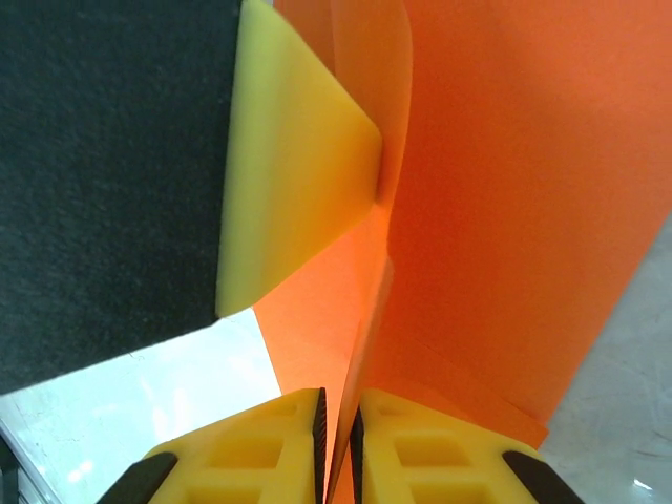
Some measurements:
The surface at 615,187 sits 0.069 m from the camera.
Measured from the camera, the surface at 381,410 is 0.078 m away.
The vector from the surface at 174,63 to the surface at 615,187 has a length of 0.070 m.
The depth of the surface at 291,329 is 0.117 m.
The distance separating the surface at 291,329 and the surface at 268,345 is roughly 0.012 m.
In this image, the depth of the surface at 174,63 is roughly 0.041 m.
